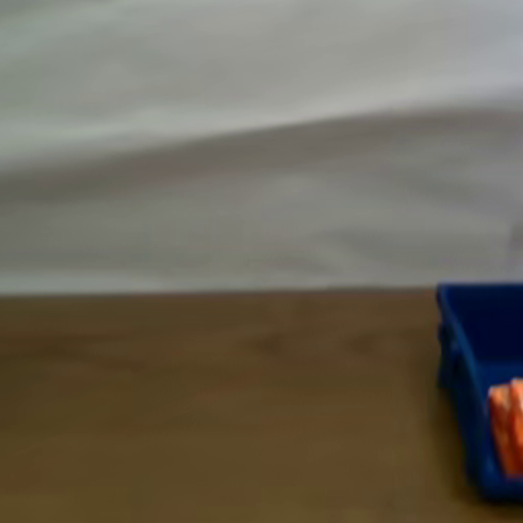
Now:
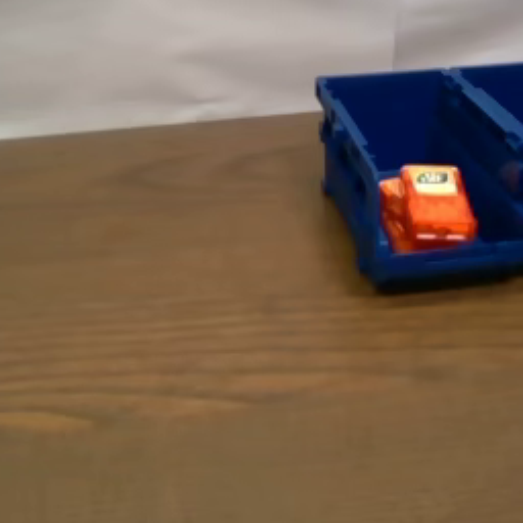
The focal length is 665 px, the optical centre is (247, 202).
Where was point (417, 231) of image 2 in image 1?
[522, 453]
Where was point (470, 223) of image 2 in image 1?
out of view
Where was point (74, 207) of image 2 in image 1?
[221, 374]
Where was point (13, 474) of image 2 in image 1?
out of view
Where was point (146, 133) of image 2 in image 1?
[281, 297]
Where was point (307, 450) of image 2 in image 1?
out of view
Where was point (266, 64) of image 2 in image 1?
[392, 245]
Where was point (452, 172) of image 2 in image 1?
out of view
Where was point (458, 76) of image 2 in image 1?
out of view
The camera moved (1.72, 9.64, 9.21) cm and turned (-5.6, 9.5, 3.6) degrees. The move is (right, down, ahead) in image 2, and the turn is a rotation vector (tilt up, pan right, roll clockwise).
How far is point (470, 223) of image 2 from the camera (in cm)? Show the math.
Same point in image 1: out of view, so can't triangulate
Estimated depth: about 38.4 cm
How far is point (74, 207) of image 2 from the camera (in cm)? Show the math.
Same point in image 1: (221, 374)
Lens distortion: small
Corrected for the turn = (221, 374) rotated by (5.6, -9.5, -3.6) degrees = (119, 313)
Disparity in y = 313 - 207 = 106 px
Pixels from centre = 313 - 202 = 111 px
Depth = (focal length * move down - pixels from centre * move ahead) / disparity = (665 * 9.64 - 111 * 9.21) / 106 = (6410.6 - 1022.31) / 106 = 5388.29 / 106 = 50.8 cm
